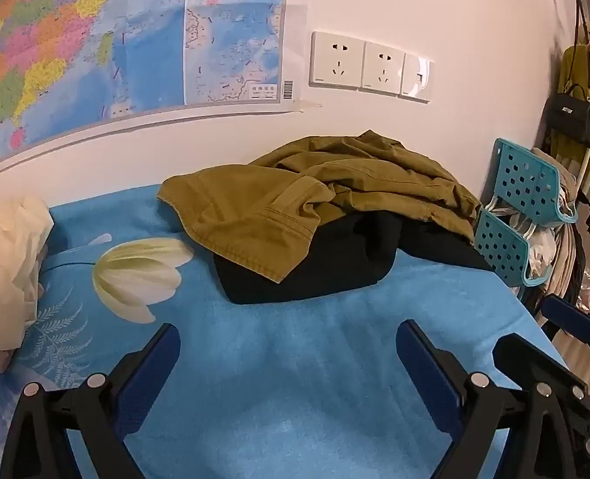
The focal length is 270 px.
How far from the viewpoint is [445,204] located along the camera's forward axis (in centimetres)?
30.5

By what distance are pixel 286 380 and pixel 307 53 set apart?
403mm

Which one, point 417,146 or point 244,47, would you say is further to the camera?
point 417,146

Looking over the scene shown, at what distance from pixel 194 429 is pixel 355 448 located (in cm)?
11.7

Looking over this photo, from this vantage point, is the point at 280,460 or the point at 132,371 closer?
the point at 132,371

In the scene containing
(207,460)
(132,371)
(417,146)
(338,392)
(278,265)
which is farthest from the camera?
(417,146)

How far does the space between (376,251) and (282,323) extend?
0.121m

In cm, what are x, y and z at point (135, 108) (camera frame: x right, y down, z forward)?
(-21.4, -18.0, 28.3)

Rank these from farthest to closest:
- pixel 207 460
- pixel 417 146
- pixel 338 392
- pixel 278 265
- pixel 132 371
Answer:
pixel 417 146
pixel 278 265
pixel 338 392
pixel 207 460
pixel 132 371

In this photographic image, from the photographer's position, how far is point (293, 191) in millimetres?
272

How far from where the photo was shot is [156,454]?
12.3 cm

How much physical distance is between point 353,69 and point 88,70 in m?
0.389

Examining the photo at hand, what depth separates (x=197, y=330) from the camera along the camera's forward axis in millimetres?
218

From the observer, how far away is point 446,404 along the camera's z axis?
6.2 cm

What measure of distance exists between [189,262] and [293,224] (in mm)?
130

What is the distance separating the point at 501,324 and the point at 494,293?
0.166 ft

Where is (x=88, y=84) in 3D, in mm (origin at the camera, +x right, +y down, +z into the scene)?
(-279, -216, 235)

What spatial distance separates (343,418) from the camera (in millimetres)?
164

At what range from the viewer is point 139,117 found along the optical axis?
0.288 m

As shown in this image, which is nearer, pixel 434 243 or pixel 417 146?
pixel 434 243

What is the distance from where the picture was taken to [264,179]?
12.02 inches

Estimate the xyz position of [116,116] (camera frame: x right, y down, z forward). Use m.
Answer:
(-0.243, -0.172, 0.278)

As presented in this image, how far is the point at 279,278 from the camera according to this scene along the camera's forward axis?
0.243 m
